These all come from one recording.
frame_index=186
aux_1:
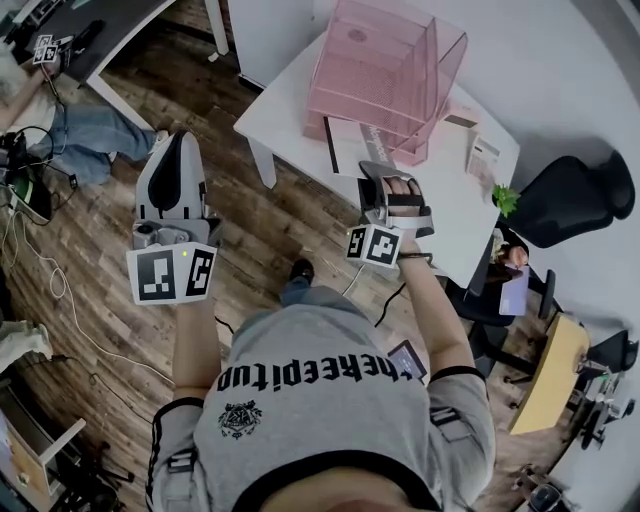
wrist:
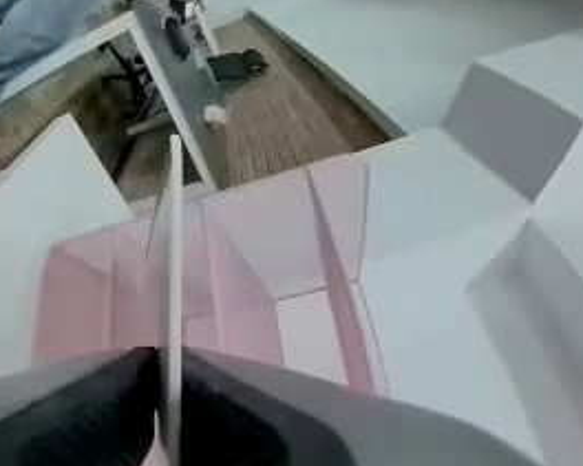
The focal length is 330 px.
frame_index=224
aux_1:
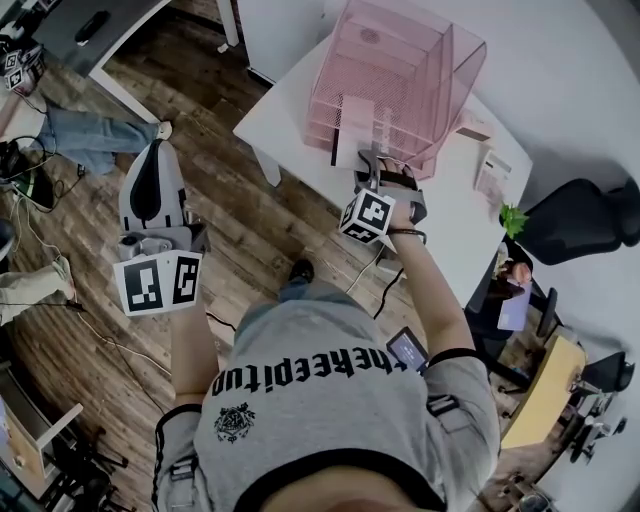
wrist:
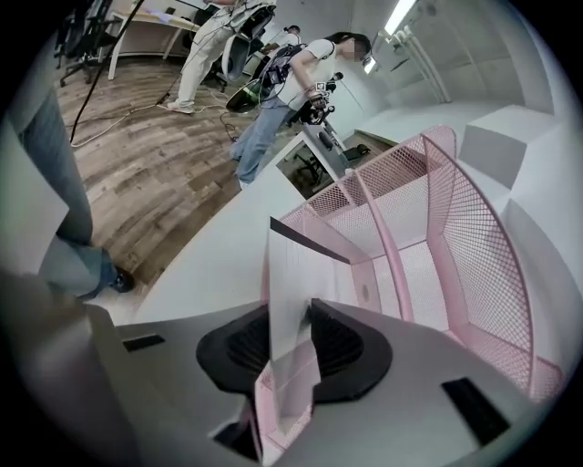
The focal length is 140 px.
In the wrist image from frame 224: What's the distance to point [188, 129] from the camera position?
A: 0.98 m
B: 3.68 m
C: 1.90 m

A

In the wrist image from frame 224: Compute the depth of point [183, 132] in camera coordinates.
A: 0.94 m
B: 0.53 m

A

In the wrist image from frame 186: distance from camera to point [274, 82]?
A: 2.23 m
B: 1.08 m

A

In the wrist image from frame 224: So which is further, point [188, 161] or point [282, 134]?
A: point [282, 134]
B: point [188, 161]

A

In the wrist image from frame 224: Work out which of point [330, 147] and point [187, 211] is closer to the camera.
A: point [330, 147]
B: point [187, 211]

B

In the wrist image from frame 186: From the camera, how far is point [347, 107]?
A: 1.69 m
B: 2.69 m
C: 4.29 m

A

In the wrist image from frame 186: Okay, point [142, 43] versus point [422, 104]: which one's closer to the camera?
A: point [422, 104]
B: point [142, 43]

B

